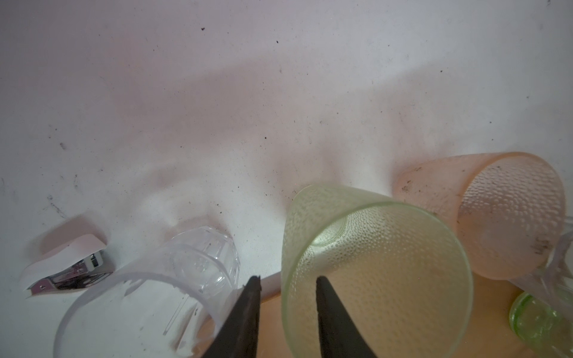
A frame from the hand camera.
the surface at <178, 33> z distance from camera - 0.164m
the surface at <194, 193> z distance from camera - 0.180m
the surface at <326, 161> z distance from camera - 0.185m
the surface at <276, 82> z distance from camera - 0.174m
the surface at <163, 39> z distance from camera - 0.164m
